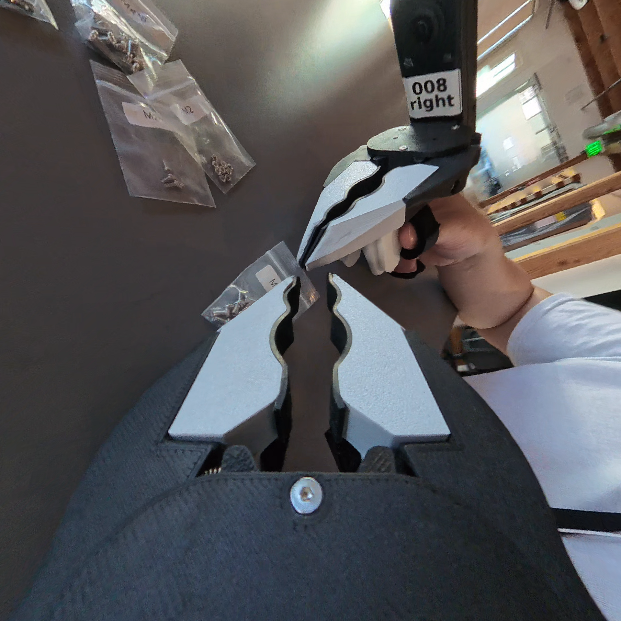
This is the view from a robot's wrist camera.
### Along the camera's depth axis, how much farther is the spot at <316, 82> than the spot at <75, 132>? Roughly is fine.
By about 16 centimetres.

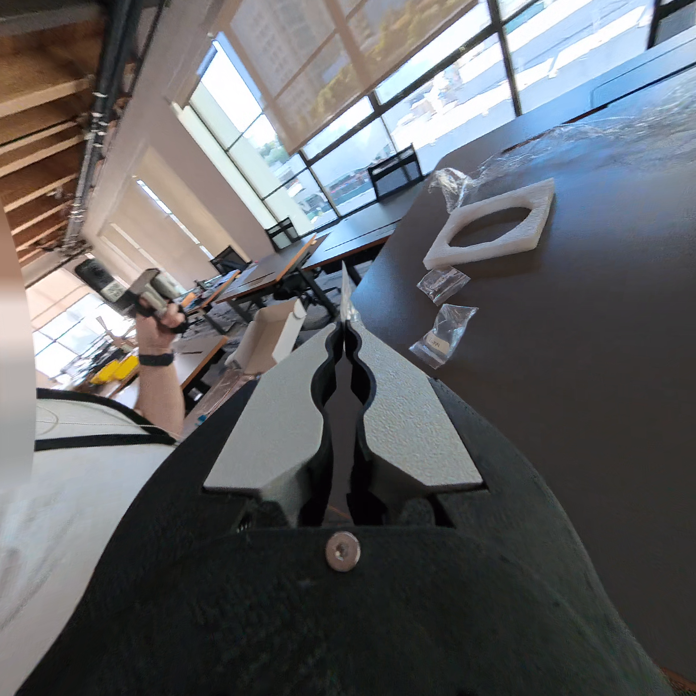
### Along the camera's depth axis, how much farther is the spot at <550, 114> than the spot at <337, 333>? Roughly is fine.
By about 36 centimetres.

